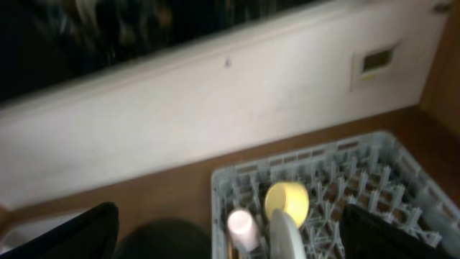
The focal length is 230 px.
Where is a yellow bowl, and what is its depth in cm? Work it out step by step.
Location: (286, 198)
Edges: (266, 196), (308, 207)
Apparent size = √((308 − 266)² + (207 − 196)²) = 43 px
Real size ≈ 10.5 cm
Distance = focal length × real size / apparent size = 230 × 10.5 / 43 = 56.2 cm
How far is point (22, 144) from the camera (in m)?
0.765
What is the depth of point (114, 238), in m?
0.094
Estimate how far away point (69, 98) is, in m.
0.680
